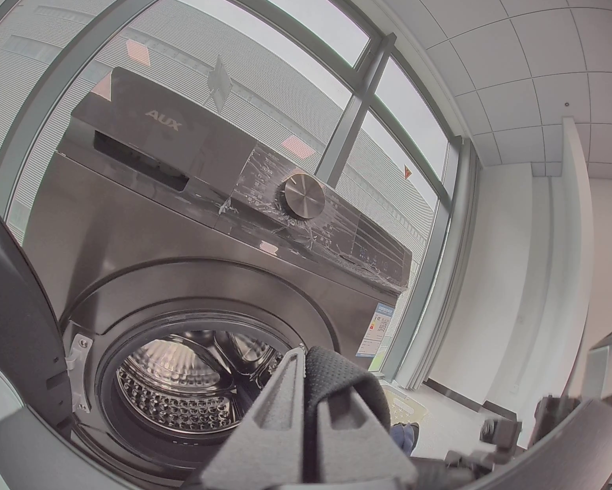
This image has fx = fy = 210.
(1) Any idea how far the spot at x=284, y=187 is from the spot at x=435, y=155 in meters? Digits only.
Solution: 2.37
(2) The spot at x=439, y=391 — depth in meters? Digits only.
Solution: 1.69
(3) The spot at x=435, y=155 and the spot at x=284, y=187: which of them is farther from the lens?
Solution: spot at x=435, y=155
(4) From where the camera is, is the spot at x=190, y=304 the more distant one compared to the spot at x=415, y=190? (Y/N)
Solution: N
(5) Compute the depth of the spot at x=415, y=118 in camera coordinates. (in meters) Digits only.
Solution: 1.62
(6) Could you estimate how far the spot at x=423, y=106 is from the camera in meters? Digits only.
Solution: 1.70
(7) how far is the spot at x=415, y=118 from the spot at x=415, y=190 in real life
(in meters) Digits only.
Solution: 0.71
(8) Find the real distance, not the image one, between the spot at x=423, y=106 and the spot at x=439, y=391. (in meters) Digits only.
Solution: 3.07
